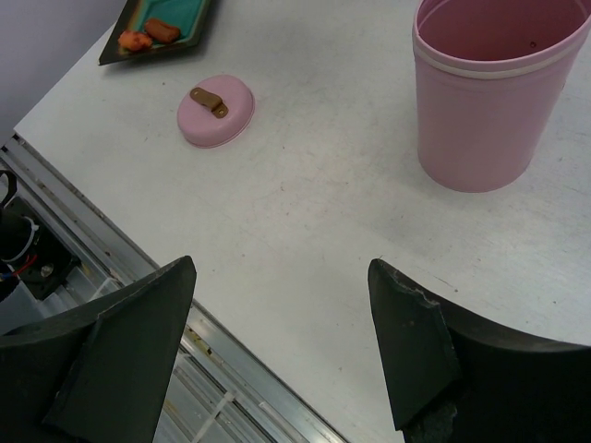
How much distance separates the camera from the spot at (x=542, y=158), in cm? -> About 33.6 cm from the camera.
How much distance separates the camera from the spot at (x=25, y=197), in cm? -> About 57.3 cm from the camera.
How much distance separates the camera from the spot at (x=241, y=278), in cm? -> About 38.4 cm from the camera.
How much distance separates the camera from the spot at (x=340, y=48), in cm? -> About 47.7 cm from the camera.
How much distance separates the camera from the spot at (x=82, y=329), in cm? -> About 7.7 cm from the camera.
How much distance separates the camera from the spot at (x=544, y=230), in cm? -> About 31.0 cm from the camera.
